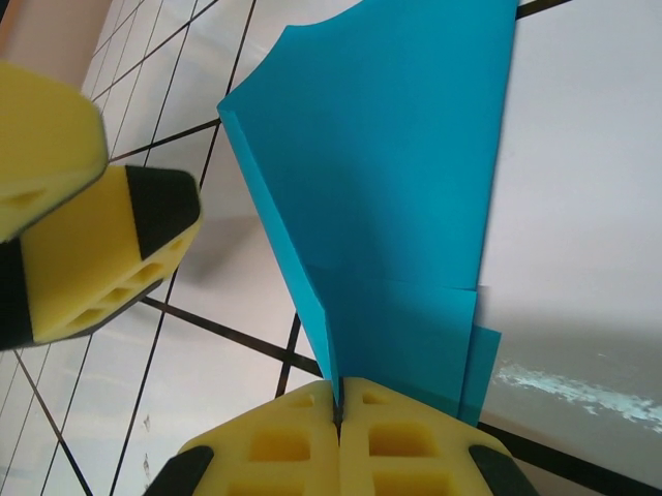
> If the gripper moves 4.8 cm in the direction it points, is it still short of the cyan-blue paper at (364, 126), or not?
Yes
